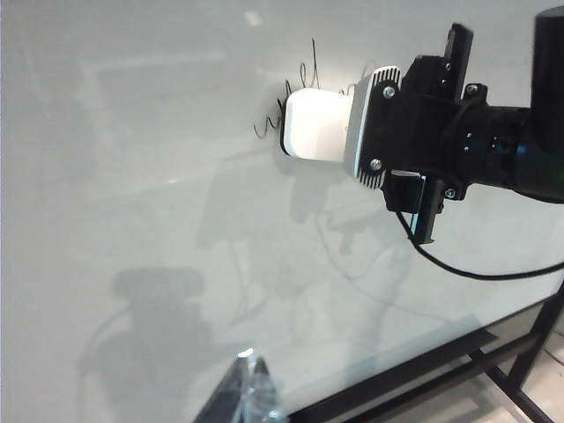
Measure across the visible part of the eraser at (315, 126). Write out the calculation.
Physical size ≈ 6.6 cm
Opposite edges: (311, 159), (320, 89)
Apparent size = √((320 - 311)² + (159 - 89)²) = 71 px
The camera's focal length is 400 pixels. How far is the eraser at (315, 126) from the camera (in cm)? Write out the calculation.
Depth = focal length × physical size / apparent size = 400 × 6.6 / 71 = 37.2 cm
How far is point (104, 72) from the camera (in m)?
0.29
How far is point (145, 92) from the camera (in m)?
0.31
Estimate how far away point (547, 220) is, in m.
0.68
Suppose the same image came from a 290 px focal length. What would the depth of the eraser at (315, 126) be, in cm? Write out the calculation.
Depth = focal length × physical size / apparent size = 290 × 6.6 / 71 = 27.0 cm
